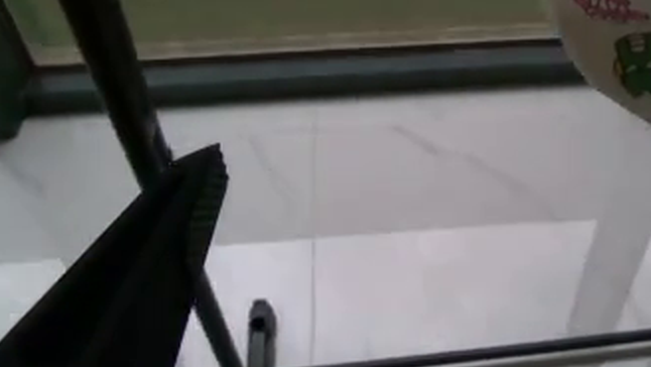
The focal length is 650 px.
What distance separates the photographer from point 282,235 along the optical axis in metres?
1.177

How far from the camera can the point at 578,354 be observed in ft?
3.124

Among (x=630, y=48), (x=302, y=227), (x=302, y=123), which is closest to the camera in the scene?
(x=630, y=48)

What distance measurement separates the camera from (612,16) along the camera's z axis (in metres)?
0.417

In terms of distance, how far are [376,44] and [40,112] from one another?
722 millimetres

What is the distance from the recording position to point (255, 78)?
4.621 feet

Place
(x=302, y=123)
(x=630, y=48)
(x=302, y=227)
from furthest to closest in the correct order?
(x=302, y=123) > (x=302, y=227) > (x=630, y=48)

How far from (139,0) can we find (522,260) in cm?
92.4

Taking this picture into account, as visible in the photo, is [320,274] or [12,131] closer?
[320,274]

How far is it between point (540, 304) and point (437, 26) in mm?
684

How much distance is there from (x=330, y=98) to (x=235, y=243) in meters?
0.425

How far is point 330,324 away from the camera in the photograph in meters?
1.038

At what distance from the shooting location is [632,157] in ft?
4.063

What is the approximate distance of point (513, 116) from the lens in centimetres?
135.2

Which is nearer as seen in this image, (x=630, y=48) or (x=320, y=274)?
(x=630, y=48)

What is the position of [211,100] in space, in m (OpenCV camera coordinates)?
(-0.238, -0.179, 1.440)

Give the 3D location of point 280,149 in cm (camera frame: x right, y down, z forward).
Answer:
(-8.4, -6.7, 133.1)

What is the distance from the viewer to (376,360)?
3.235 ft

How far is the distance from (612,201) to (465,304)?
0.375m

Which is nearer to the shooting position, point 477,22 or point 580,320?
point 580,320

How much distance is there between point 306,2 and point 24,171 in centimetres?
64.8

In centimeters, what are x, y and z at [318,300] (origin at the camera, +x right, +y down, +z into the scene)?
(-0.7, 19.3, 107.4)

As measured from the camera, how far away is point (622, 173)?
3.969ft
